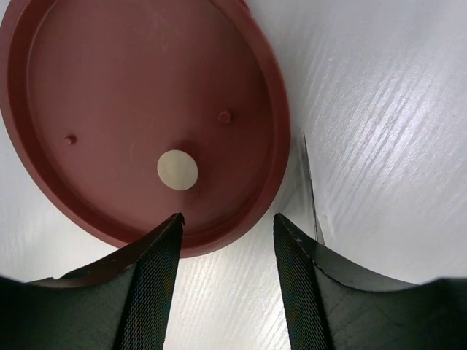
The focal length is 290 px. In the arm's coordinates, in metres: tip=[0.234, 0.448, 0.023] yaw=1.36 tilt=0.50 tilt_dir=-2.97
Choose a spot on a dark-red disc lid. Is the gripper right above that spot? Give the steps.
Dark-red disc lid: at (112, 84)
Going straight down, the gripper lands at: (226, 216)
Error right in the image ~ -0.053 m
Error up in the image ~ 0.065 m
Image right, in the arm's axes = (cos(yaw), sin(yaw)) = (cos(1.36), sin(1.36)) = (0.209, 0.978)
Image up, in the arm's axes = (-sin(yaw), cos(yaw)) = (-0.978, 0.209)
Move = error right * image right + error up * image up = -0.053 * (0.209, 0.978) + 0.065 * (-0.978, 0.209) = (-0.075, -0.038) m
New position = tip + move = (0.234, 0.448) + (-0.075, -0.038) = (0.159, 0.410) m
Distance to move = sqrt((-0.075)**2 + (-0.038)**2) = 0.084 m
Lined up (within 0.02 m)? 0.084 >= 0.02, so no
